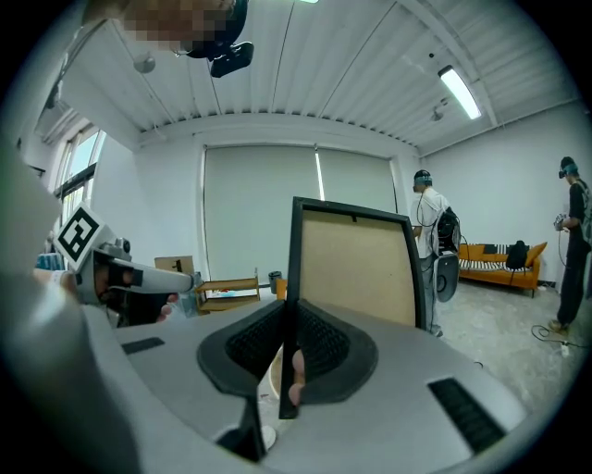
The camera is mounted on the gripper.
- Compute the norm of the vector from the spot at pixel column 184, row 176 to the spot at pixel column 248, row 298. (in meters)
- Measured in 3D, the distance from the spot at pixel column 184, row 176 to the spot at pixel column 248, row 298 is 1.78 meters.
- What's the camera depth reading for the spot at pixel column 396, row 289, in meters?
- The image puts the spot at pixel column 396, row 289 at a depth of 0.12 meters.
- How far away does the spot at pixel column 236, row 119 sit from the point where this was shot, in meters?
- The spot at pixel column 236, row 119 sits 1.54 meters from the camera.
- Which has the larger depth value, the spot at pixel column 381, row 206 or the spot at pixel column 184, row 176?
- From the camera's viewpoint, the farther of the spot at pixel column 381, row 206 and the spot at pixel column 184, row 176 is the spot at pixel column 381, row 206.
